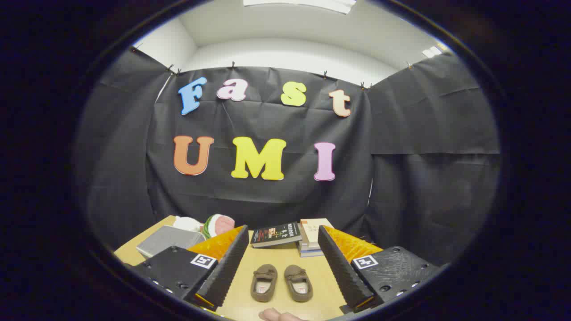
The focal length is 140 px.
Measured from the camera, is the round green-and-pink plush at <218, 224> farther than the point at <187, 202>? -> nope
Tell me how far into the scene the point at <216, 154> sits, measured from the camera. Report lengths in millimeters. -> Approximately 896 mm.
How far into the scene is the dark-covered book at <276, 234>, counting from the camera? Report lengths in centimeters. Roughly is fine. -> Roughly 65 cm.
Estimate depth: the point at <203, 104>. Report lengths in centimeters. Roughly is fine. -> Roughly 88 cm.
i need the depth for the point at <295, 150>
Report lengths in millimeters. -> Approximately 969 mm.
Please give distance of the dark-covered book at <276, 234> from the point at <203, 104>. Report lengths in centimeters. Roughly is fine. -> My estimate is 114 cm.
